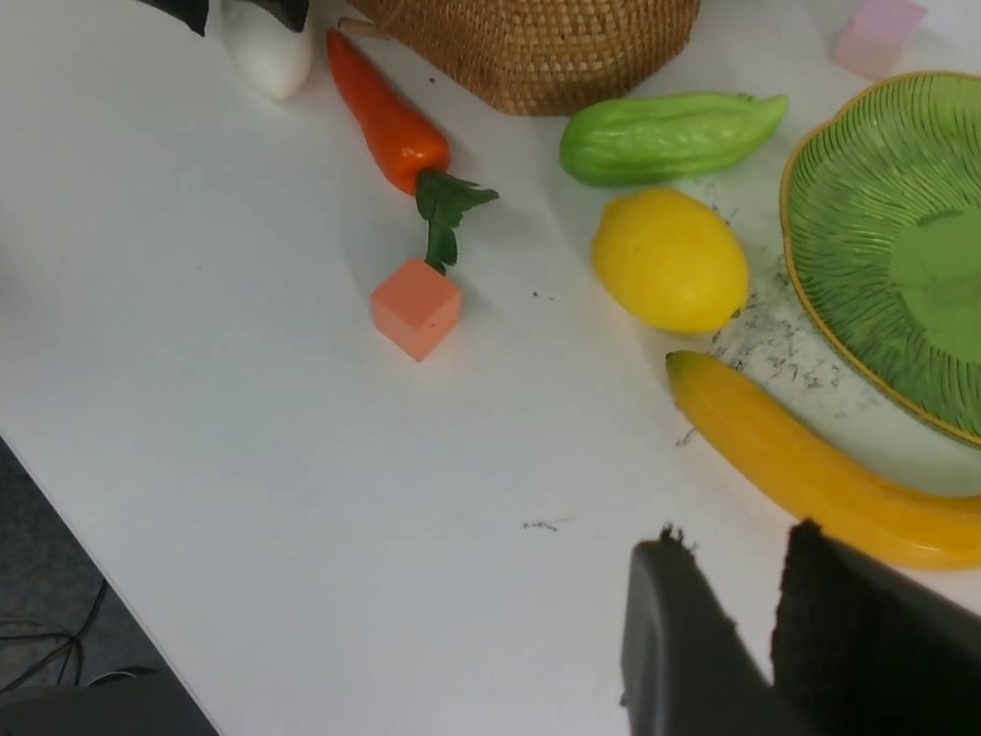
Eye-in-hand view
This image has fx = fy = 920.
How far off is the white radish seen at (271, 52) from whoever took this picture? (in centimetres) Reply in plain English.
From the viewpoint of this photo, the white radish seen at (271, 52) is 58.8 centimetres away.
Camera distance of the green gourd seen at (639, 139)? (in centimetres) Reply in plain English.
Measured from the camera, the green gourd seen at (639, 139) is 53.4 centimetres away.
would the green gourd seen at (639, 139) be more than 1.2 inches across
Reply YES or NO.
YES
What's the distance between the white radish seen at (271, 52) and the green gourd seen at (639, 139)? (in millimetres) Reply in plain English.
A string stretched from the white radish seen at (271, 52) to the green gourd seen at (639, 139) would measure 234 millimetres.
